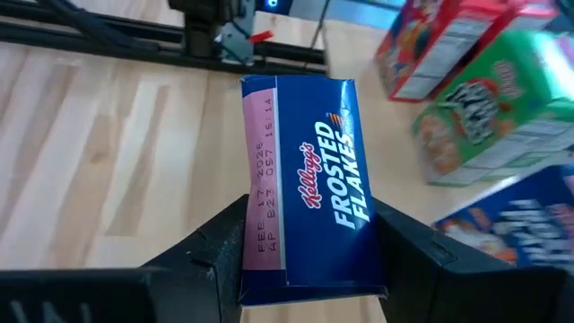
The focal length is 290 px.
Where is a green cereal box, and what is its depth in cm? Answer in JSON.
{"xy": [493, 128], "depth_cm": 21.2}
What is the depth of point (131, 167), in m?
0.37
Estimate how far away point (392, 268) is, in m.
0.08
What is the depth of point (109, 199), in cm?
34.7
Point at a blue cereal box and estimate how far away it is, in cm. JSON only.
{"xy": [311, 255], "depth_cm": 7.8}
